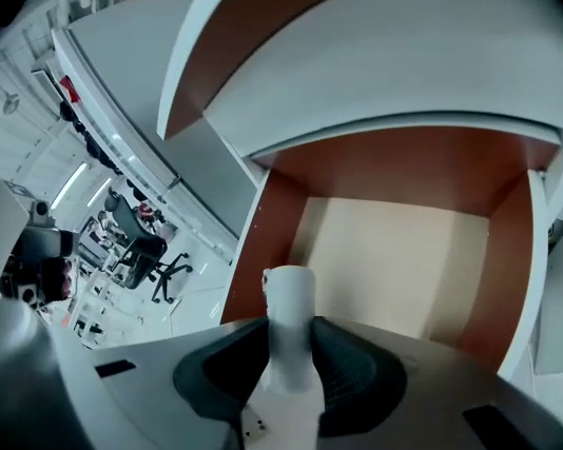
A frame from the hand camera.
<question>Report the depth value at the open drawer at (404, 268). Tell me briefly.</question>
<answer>17.0cm, roughly.</answer>
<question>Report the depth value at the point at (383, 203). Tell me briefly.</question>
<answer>21.3cm, roughly.</answer>
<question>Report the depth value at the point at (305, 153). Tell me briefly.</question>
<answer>16.4cm, roughly.</answer>
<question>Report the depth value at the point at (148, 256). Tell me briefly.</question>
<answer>75.7cm, roughly.</answer>
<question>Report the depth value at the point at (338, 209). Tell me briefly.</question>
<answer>26.1cm, roughly.</answer>
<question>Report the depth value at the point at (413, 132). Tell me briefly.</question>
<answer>8.0cm, roughly.</answer>
